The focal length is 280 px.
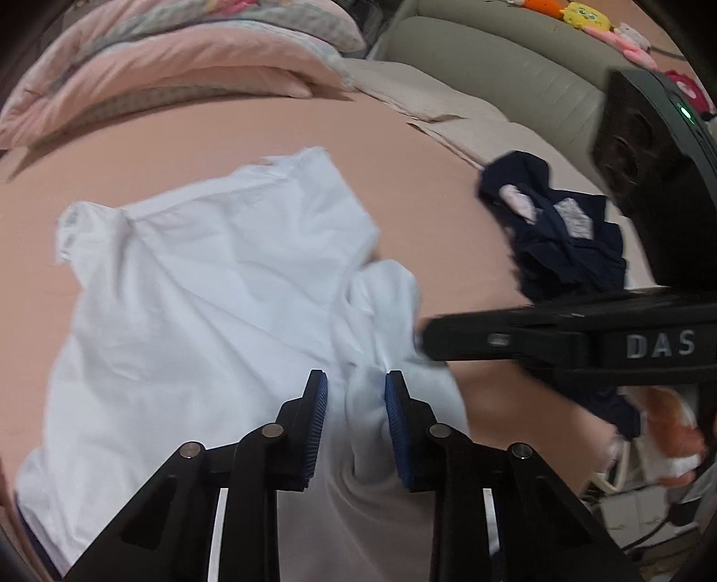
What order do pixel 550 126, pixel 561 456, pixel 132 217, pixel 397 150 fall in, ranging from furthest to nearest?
pixel 550 126, pixel 397 150, pixel 132 217, pixel 561 456

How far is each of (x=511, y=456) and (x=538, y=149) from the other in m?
0.772

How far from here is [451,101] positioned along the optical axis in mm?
590

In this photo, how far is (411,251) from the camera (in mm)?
263

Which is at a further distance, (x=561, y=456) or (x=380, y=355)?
(x=561, y=456)

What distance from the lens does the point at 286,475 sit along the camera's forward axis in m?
0.065

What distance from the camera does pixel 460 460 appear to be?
0.213ft

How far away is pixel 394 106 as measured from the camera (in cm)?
57.4

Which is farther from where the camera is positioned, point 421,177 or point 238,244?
point 421,177

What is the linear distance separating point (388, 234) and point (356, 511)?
23.8 centimetres

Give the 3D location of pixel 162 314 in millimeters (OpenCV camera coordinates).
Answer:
(-127, 5, 152)

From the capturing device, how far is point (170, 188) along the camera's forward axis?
24.0 cm

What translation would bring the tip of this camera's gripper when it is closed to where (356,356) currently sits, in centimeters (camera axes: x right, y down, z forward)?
(0.1, -1.1, 0.4)

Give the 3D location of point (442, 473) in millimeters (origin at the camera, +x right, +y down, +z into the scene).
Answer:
(25, 47, 65)

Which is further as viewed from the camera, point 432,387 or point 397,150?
point 397,150

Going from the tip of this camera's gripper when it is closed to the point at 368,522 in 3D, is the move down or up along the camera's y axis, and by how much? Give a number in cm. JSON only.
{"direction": "down", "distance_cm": 7.2}

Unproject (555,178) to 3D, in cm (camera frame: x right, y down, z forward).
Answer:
(44.4, -28.3, 44.2)

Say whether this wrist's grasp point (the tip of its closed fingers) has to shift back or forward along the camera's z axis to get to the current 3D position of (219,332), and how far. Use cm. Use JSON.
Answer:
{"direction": "forward", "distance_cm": 2.8}

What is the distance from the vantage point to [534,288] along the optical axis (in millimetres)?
257

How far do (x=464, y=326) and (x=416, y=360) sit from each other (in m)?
0.036

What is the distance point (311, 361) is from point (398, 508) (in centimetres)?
9.3

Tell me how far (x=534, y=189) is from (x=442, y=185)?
19.6 cm

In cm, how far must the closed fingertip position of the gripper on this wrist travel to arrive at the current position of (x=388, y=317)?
3.5

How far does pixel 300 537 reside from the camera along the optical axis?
0.322ft

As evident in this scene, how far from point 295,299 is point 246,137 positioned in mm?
315

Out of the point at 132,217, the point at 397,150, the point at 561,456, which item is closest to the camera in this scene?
the point at 561,456

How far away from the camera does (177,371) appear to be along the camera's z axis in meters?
0.134
